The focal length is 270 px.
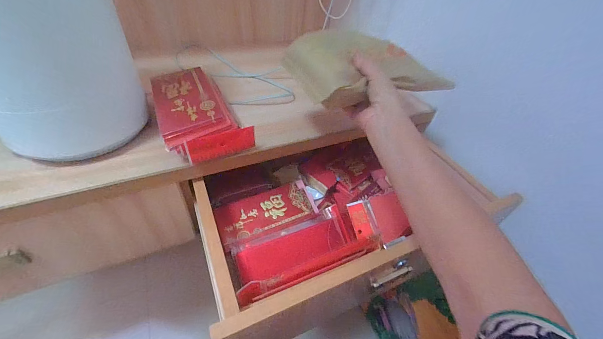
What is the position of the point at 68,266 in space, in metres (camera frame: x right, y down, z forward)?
(-0.383, 0.159, 0.436)

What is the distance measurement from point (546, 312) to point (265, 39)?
0.83 metres

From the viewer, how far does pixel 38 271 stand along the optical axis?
41.1cm

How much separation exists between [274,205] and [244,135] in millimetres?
164

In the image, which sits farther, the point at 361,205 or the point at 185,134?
the point at 361,205

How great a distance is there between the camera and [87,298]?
3.541 ft

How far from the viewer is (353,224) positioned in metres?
0.46

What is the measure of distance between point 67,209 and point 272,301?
0.31 meters

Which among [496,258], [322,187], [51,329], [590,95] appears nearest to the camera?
[496,258]

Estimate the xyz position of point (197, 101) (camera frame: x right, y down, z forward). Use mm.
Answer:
(-160, -104, 410)

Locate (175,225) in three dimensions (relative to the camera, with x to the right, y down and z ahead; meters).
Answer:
(-0.220, 0.098, 0.463)

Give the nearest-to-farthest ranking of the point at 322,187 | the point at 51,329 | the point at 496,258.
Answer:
the point at 496,258, the point at 322,187, the point at 51,329

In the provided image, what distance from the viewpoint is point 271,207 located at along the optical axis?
1.652 ft

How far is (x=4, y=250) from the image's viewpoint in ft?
1.18

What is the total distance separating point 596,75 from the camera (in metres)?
0.33

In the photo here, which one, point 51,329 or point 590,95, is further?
point 51,329

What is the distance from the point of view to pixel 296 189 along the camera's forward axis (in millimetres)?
533

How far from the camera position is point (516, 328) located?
0.20m

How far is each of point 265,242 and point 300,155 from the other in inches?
9.06

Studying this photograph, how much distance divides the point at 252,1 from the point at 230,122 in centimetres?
52.2

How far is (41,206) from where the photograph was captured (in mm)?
341

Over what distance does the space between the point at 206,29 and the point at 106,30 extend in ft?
1.35

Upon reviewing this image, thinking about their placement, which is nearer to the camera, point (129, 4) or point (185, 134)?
point (185, 134)
